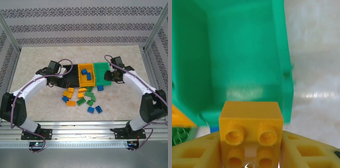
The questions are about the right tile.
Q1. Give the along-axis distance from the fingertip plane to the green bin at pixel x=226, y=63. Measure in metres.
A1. Roughly 0.132 metres

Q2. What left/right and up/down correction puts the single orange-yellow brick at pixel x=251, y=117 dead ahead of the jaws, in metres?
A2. 0.000 metres left and 0.027 metres up

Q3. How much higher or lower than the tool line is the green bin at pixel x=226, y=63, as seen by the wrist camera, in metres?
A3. 0.013 metres up

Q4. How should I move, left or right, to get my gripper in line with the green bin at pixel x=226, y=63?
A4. Left

